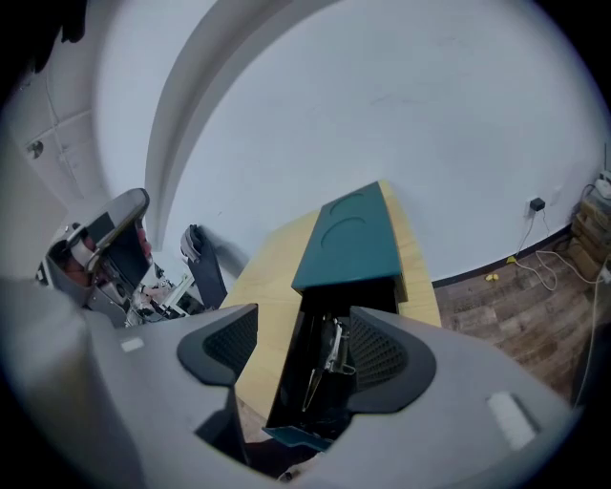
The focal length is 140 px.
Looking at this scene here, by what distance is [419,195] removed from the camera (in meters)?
0.432

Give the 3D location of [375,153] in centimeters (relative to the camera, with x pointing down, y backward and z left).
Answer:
(-28.6, -40.2, -23.2)

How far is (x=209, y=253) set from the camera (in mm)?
851

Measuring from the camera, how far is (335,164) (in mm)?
465

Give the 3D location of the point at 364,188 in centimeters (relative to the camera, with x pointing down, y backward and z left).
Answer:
(-11.6, -29.9, -13.3)

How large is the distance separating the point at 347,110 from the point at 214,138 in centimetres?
55.9

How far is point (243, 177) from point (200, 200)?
425mm

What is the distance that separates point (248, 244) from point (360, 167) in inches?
30.32

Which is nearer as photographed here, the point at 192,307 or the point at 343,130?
the point at 343,130

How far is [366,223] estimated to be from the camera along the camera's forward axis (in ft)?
0.692

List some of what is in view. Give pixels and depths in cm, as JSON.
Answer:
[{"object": "wooden table", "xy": [267, 276], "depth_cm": 43.4}]

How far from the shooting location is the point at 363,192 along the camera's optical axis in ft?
0.953

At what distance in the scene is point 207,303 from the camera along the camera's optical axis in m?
0.944

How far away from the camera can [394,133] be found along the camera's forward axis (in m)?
0.343

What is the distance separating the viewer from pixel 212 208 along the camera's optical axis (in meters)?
0.791

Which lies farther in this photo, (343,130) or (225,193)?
(225,193)

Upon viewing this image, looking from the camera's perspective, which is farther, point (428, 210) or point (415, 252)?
point (428, 210)

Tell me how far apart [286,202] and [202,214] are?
2.163 ft
